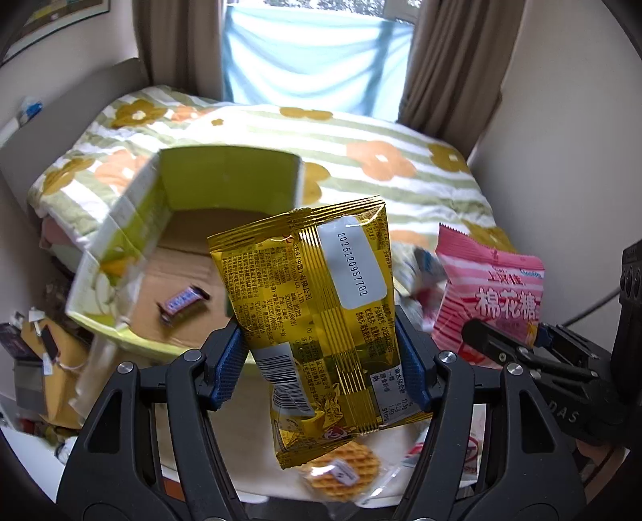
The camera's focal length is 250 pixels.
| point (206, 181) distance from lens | 0.378 m |
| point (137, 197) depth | 0.286 m |
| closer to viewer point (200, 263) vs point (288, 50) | Point (200, 263) |
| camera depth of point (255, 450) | 0.207 m |
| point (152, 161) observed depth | 0.309 m |
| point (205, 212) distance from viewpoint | 0.406 m |
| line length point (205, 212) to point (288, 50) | 1.228 m |
